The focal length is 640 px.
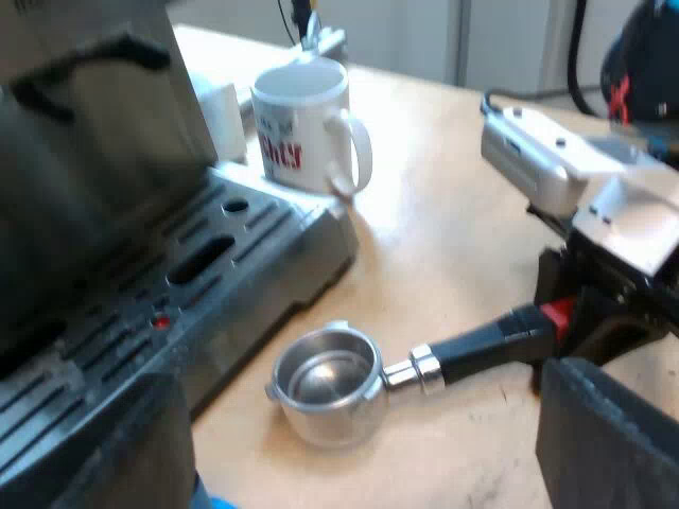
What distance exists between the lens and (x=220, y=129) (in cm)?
57.7

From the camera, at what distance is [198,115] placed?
487 mm

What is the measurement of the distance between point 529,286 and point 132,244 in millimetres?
278

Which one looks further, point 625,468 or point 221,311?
point 221,311

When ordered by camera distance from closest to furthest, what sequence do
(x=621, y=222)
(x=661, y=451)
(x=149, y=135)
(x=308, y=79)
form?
1. (x=661, y=451)
2. (x=621, y=222)
3. (x=149, y=135)
4. (x=308, y=79)

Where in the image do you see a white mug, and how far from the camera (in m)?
(303, 122), 0.508 m

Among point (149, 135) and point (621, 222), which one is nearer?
point (621, 222)

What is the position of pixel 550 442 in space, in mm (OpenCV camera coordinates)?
(36, 31, 115)

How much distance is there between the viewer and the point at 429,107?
0.676m

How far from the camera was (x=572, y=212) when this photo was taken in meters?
0.345

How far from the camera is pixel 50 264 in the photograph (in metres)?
0.412

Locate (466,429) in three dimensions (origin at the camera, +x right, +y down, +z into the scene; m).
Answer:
(0.069, 0.093, 0.376)

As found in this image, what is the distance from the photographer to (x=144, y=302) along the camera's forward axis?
1.277 feet

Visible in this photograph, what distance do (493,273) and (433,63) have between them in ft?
3.324

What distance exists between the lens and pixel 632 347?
0.357 metres

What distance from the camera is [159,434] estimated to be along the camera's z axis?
102 mm

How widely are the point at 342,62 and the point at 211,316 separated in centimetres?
48.0

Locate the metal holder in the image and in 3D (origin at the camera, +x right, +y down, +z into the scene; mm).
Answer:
(327, 383), at (-12, 65, 370)

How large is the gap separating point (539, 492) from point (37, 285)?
320mm
